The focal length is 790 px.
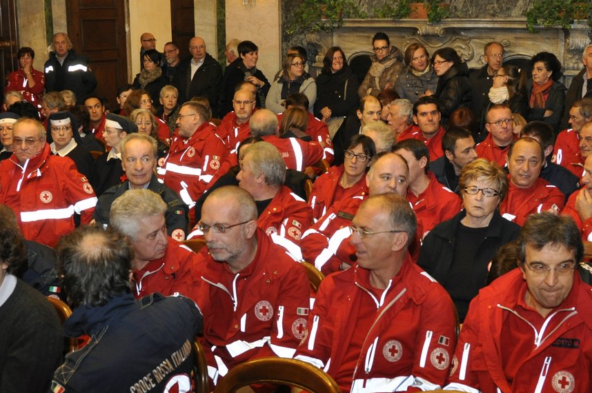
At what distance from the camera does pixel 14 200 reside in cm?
527

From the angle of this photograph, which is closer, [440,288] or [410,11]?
[440,288]

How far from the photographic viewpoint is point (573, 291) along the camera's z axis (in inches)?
105

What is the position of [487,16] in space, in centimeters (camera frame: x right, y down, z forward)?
(240, -224, 997)

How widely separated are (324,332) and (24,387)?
3.63 ft

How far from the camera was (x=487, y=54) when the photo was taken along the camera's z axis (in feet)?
29.5

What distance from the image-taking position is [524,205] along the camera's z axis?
4.81 metres

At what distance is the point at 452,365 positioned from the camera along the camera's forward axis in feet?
9.49

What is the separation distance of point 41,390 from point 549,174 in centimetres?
368

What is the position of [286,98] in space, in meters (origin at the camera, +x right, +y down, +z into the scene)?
(-0.09, -1.03, 8.50)

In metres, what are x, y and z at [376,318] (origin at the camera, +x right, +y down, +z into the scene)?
(0.31, 0.47, 2.98)

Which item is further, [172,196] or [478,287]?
[172,196]

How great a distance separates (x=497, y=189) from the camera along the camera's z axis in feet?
12.3

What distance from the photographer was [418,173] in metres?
4.91

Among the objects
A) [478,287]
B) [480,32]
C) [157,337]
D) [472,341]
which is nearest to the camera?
[157,337]

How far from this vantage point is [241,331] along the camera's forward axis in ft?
11.0

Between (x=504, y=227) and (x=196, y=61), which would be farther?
(x=196, y=61)

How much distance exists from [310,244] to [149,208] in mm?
1465

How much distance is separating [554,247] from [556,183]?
8.96 ft

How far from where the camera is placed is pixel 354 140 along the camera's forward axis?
5.17 meters

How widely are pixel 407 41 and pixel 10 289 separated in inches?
328

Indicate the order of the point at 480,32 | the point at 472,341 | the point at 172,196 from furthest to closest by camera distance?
the point at 480,32 > the point at 172,196 > the point at 472,341

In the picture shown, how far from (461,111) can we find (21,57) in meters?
7.56
